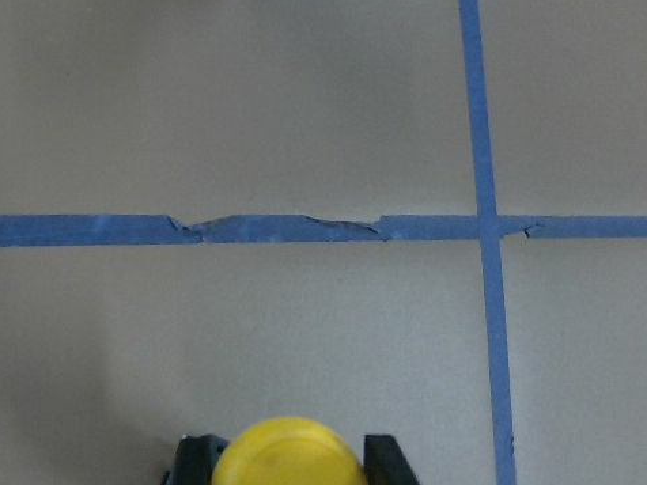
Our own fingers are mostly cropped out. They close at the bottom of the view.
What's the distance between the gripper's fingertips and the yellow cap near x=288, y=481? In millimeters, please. 23
